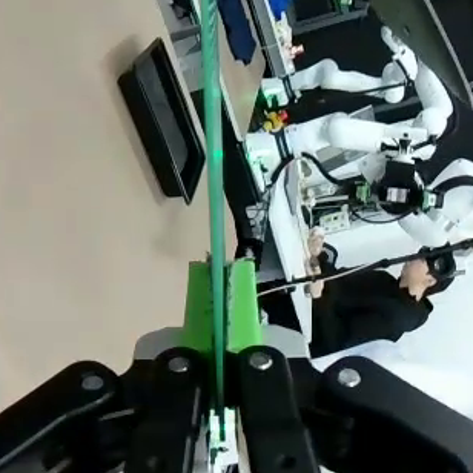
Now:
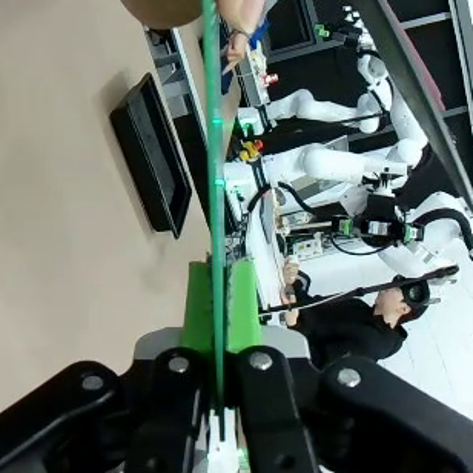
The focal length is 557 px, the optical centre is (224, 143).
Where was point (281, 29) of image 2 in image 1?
[306, 0]
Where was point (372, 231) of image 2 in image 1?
[390, 198]
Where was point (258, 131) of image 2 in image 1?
[283, 101]
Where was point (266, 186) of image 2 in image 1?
[289, 157]
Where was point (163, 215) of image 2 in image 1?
[174, 182]
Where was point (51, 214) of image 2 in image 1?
[53, 179]
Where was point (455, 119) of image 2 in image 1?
out of view
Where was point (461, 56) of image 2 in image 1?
out of view
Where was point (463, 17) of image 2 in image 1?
out of view
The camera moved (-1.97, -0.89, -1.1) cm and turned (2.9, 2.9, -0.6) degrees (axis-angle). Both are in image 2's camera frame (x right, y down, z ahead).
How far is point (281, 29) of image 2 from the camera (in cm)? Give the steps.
In image 1: (306, 0)
Lens distortion: small
Corrected for the turn = (306, 0) rotated by (-2.9, -2.9, 0.6) degrees = (278, 31)
Parallax in x = 278 - 281 = -3 px, too small to triangulate
Estimated depth ≈ 460.8 cm
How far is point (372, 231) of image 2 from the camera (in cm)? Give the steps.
In image 1: (390, 198)
Lens distortion: too large to triangulate
Estimated depth ≈ 89.7 cm
